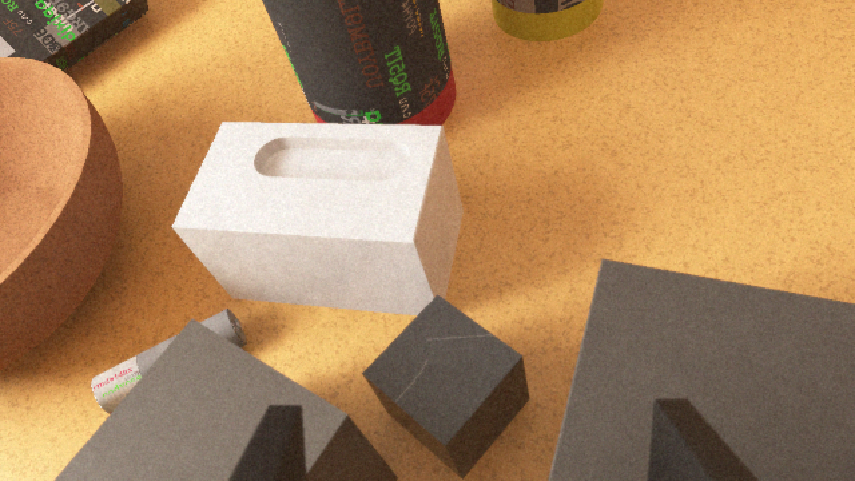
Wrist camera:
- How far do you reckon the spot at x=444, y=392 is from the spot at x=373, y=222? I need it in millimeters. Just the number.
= 54
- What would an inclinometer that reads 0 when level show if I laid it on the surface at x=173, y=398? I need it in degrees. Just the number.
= 0
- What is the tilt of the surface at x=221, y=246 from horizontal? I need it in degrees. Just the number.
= 90
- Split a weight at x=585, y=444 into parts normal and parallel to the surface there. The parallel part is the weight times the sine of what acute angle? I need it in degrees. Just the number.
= 0
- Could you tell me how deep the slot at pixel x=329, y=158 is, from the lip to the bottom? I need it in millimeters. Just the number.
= 6
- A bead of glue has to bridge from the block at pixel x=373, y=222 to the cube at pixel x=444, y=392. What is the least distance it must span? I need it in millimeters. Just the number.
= 10
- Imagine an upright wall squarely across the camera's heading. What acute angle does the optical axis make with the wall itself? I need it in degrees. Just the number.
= 36
